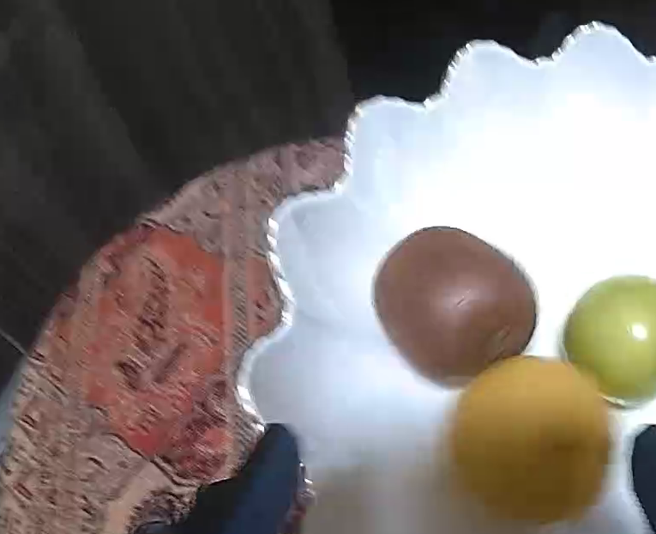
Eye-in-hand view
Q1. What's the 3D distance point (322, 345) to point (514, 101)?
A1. 5.6 inches

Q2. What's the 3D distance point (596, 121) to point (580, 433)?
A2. 6.2 inches

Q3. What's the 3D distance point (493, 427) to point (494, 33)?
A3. 14.1 inches

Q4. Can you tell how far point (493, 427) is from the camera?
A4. 5.9 inches

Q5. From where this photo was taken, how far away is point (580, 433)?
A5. 5.5 inches

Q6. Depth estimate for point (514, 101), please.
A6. 9.0 inches

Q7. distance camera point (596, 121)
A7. 8.8 inches

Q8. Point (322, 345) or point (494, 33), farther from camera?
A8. Point (494, 33)

